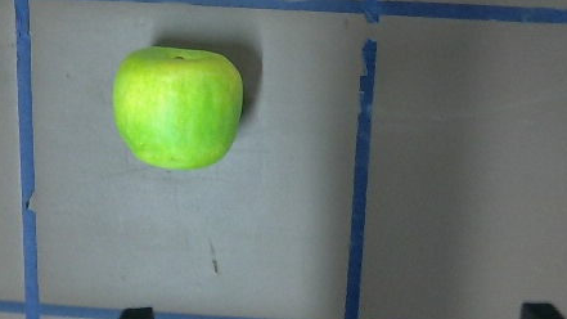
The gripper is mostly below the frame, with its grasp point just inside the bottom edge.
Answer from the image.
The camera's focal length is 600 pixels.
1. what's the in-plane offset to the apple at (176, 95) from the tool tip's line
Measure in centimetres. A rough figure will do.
Needs 8 centimeters to the left and 4 centimeters up to point at the apple at (176, 95).
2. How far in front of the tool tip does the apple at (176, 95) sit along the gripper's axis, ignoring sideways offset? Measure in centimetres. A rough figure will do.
It's 19 centimeters.
